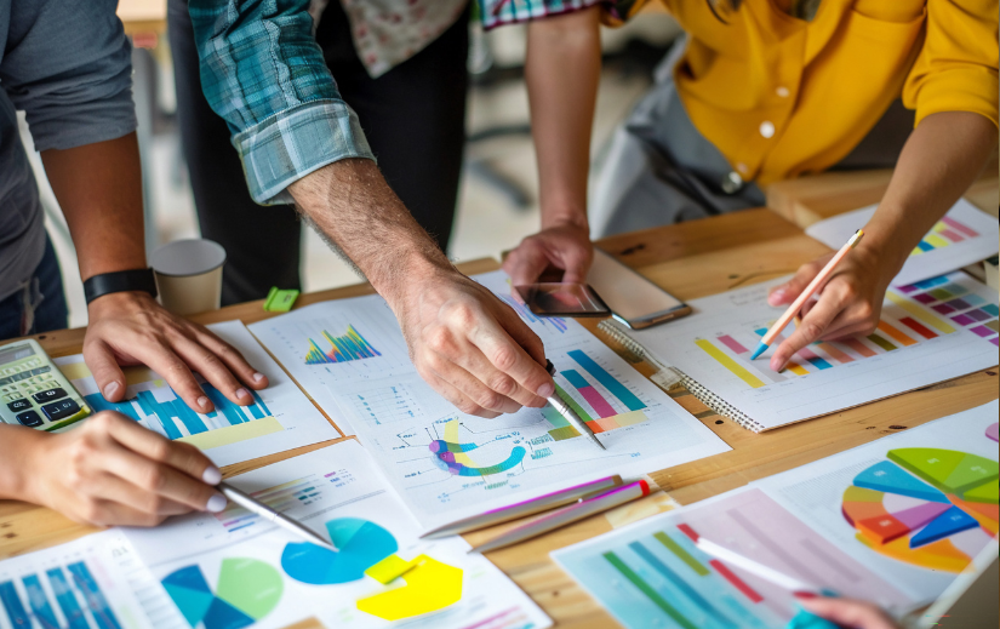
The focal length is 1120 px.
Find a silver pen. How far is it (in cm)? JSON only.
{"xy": [273, 515], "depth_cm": 69.1}
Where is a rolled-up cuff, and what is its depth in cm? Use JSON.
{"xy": [297, 147], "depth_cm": 85.2}
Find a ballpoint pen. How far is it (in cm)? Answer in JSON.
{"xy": [806, 295], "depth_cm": 85.6}
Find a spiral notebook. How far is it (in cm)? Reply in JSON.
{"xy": [818, 370], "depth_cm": 86.5}
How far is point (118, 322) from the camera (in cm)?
84.0
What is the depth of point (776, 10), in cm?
109.9
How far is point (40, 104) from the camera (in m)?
0.926
